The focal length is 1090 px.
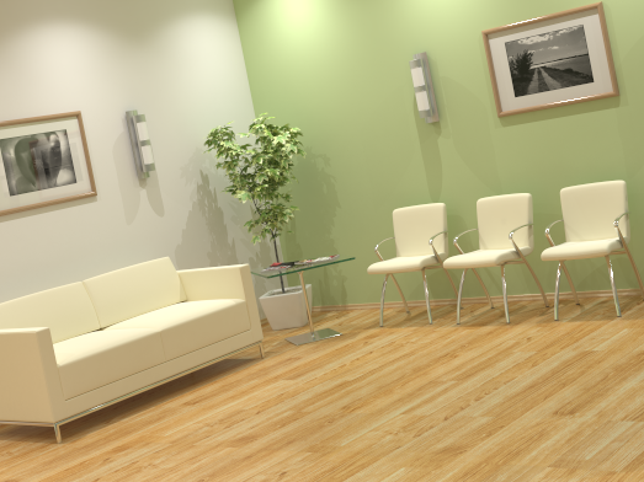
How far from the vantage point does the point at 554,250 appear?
7.89 m

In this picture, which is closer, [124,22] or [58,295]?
[58,295]

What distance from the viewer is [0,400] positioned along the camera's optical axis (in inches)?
286

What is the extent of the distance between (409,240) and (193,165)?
2.01 metres

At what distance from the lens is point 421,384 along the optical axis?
22.4 ft

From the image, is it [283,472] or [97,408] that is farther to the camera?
[97,408]

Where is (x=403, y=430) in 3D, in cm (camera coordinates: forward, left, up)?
(591, -42, -100)

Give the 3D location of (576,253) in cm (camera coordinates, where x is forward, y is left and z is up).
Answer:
(776, -176, -8)

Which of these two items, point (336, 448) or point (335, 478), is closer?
point (335, 478)

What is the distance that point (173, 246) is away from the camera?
9311 mm

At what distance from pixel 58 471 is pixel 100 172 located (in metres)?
3.09

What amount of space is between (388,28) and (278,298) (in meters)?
2.50

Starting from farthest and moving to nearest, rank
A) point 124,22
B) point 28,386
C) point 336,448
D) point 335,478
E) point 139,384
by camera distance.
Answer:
1. point 124,22
2. point 139,384
3. point 28,386
4. point 336,448
5. point 335,478

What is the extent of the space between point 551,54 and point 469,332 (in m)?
2.20

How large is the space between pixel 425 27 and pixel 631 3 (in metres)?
1.72

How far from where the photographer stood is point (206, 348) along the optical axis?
806cm

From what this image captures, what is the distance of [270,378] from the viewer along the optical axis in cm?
779

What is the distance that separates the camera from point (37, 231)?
27.0 ft

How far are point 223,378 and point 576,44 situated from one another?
3.60 meters

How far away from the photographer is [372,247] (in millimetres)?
9740

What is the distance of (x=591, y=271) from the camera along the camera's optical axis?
8529 mm

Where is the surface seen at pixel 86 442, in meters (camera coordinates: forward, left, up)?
(6.90, 1.49, -1.27)

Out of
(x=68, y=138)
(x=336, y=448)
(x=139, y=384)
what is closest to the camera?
(x=336, y=448)
